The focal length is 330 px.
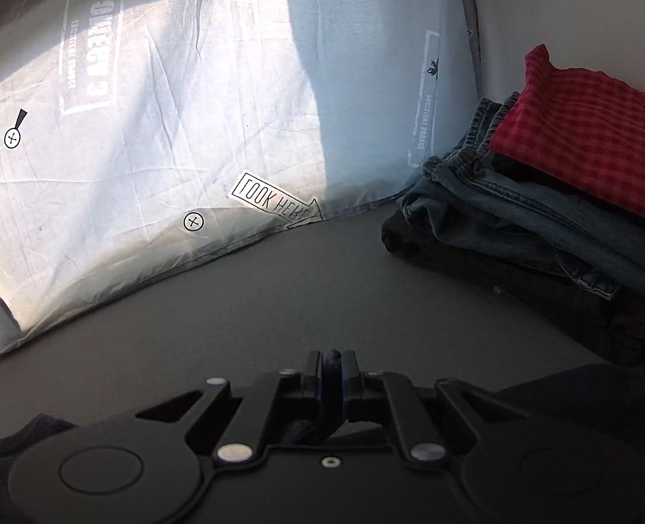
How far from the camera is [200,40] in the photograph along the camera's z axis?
31.5 centimetres

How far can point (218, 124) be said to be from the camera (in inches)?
15.48

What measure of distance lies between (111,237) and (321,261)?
1.001 feet

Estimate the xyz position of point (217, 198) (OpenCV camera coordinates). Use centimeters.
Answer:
(-15.2, -9.2, 45.6)

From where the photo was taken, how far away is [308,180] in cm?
48.3

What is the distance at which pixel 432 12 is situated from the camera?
0.38 metres

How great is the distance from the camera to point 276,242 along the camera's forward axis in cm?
45.9

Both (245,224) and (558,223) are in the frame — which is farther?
(245,224)

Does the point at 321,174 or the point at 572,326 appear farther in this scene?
the point at 321,174

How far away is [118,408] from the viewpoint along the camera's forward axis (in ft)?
0.86

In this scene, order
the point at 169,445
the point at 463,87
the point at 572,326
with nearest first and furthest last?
the point at 169,445
the point at 572,326
the point at 463,87

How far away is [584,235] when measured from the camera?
21.9cm

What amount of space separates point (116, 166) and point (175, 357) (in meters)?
0.25

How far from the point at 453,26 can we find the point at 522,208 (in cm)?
35.7

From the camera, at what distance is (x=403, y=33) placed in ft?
1.27

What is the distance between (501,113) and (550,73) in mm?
90

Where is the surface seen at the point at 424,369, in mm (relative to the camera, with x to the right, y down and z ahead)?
(84, 88, 254)

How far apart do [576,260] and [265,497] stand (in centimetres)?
30.9

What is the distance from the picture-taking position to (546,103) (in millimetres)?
251

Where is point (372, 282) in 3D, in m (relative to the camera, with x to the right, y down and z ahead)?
(0.055, 0.022, 0.358)

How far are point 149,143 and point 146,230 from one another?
13.1 cm

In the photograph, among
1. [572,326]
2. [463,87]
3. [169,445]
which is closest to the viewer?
[169,445]
